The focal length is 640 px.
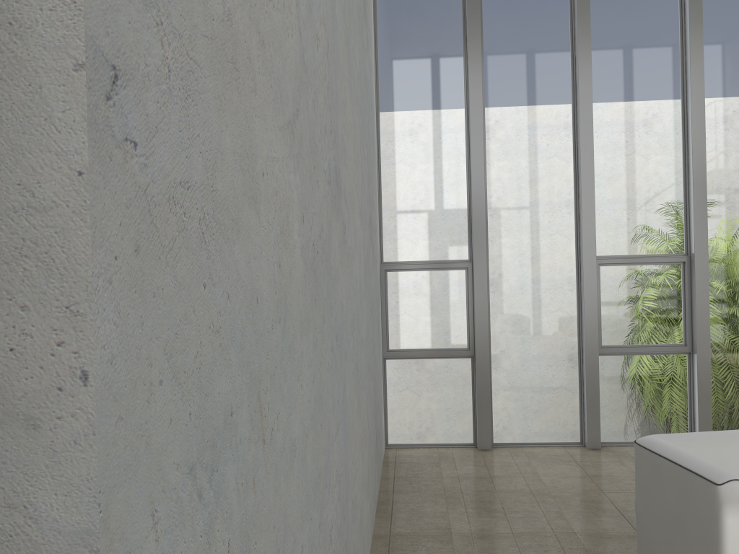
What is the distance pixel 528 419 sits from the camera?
18.2ft

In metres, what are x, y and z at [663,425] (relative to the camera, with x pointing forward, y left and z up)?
(5.47, -2.51, -1.27)

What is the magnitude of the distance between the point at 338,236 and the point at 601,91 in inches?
159

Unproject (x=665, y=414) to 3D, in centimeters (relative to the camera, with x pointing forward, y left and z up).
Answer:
(547, -253, -118)

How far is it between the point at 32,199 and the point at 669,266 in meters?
5.69

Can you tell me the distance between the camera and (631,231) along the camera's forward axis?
5473mm

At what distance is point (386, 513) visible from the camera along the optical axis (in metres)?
4.09

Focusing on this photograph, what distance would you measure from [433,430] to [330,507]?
12.4 ft

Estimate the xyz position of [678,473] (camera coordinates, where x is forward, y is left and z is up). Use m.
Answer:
(2.75, -1.32, -0.84)

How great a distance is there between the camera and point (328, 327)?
2002 millimetres

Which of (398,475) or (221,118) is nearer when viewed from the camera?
(221,118)

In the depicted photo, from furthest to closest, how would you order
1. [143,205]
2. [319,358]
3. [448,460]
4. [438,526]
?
[448,460]
[438,526]
[319,358]
[143,205]

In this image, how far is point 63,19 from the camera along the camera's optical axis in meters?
0.52

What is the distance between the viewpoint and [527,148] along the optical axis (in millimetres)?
5523

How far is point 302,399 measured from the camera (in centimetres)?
151

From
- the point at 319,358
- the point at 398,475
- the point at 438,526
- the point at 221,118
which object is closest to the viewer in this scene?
the point at 221,118

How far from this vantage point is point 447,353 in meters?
5.55

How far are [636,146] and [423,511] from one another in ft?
11.6

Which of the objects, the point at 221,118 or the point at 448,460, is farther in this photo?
the point at 448,460

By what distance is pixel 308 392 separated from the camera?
1596 mm

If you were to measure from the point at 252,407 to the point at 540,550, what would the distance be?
2.98m

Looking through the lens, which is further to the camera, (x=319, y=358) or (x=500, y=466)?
(x=500, y=466)

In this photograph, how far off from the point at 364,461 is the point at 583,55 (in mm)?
3952
